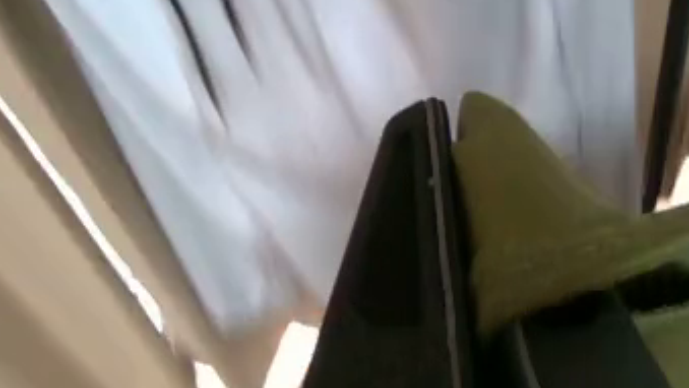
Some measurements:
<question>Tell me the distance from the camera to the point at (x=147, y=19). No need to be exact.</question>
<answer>46 centimeters</answer>
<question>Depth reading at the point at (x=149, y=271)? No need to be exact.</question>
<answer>76 centimeters</answer>
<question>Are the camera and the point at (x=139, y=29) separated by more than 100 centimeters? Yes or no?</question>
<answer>No</answer>
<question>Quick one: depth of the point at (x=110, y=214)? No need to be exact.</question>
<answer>69 centimeters</answer>
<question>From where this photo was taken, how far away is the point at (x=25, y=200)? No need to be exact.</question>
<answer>67 centimeters</answer>
